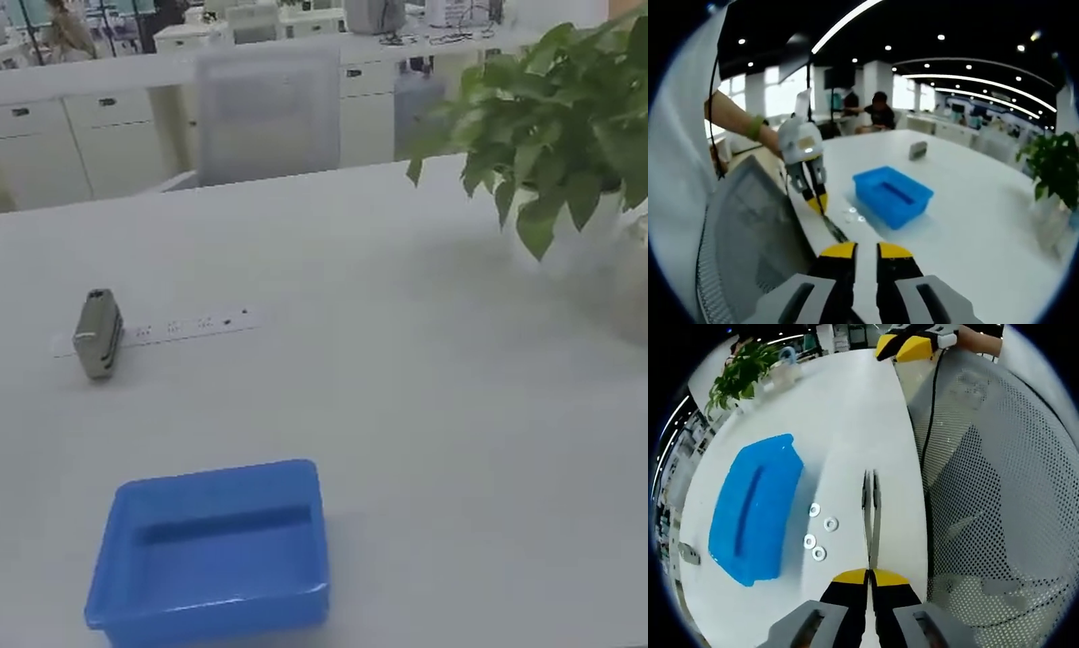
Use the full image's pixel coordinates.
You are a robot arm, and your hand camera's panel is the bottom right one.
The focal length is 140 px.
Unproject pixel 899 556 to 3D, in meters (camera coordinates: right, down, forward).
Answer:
(0.028, 0.055, 0.128)

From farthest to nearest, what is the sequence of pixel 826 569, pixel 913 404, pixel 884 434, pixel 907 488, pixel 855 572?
pixel 913 404
pixel 884 434
pixel 907 488
pixel 826 569
pixel 855 572

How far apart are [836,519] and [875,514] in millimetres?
41

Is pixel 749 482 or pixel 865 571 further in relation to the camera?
pixel 749 482

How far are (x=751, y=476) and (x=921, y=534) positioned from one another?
0.261 m

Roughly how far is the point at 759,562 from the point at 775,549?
0.090 ft

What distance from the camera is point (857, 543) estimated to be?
0.136m

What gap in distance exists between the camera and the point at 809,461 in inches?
7.21

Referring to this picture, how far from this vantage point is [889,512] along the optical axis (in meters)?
0.146

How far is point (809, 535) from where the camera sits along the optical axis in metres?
0.141

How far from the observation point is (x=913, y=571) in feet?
0.396

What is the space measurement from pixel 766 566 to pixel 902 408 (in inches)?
12.35

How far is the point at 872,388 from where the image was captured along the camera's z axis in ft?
0.871

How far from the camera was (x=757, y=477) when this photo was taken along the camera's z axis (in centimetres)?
17.9

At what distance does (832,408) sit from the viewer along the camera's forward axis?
0.778ft

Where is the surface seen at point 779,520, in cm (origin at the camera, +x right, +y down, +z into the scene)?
(-10.2, 2.3, 13.4)

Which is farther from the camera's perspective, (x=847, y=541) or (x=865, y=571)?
(x=847, y=541)
